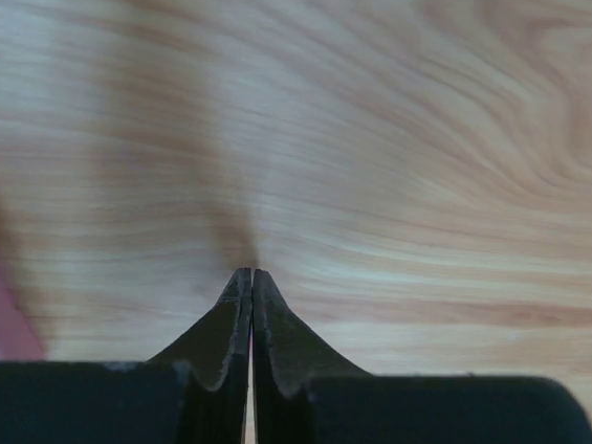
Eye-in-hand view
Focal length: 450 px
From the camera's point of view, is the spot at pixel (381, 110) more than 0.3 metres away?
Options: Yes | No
No
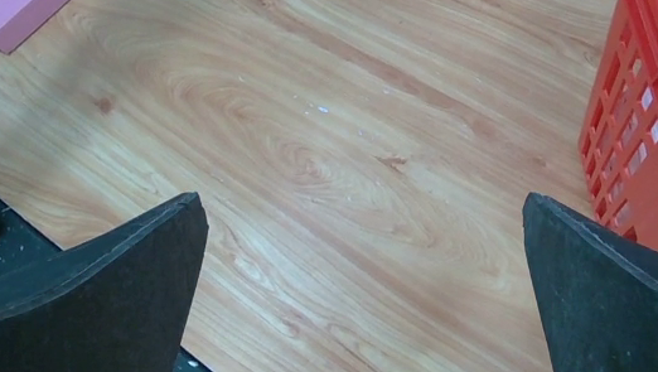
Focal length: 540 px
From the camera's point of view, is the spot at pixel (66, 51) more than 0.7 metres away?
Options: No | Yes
No
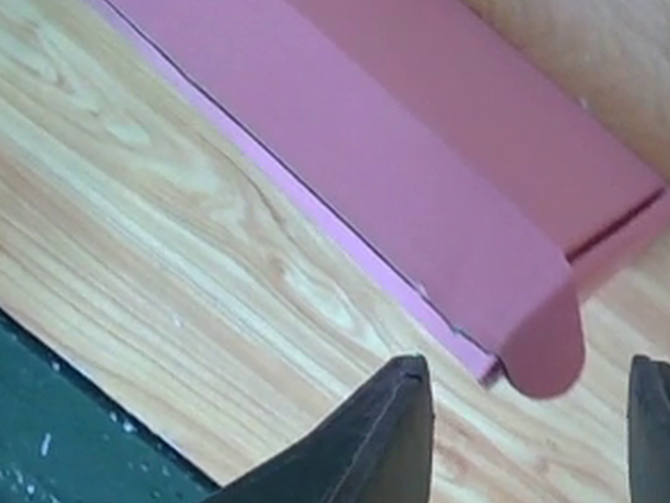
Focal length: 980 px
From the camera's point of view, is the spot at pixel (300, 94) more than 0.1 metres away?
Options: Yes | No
Yes
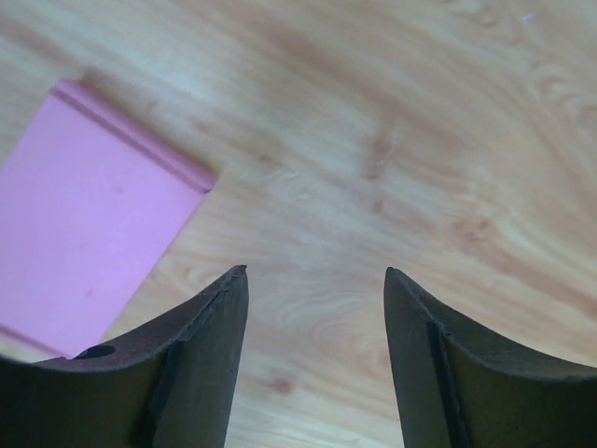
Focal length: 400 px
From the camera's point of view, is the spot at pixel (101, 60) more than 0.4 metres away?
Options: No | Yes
No
